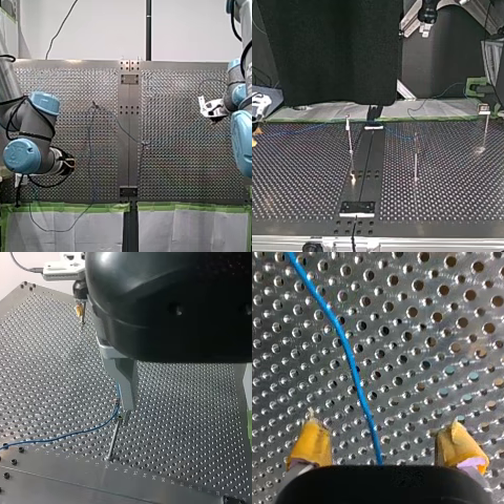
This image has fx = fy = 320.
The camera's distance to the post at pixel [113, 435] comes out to 63.8 centimetres.
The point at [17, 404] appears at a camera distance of 74.2 centimetres.
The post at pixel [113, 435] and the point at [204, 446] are 23.8 centimetres apart.
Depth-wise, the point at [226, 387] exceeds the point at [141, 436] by 20.3 centimetres.
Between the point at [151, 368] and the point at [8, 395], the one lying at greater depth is the point at [151, 368].
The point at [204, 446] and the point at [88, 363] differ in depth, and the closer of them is the point at [204, 446].
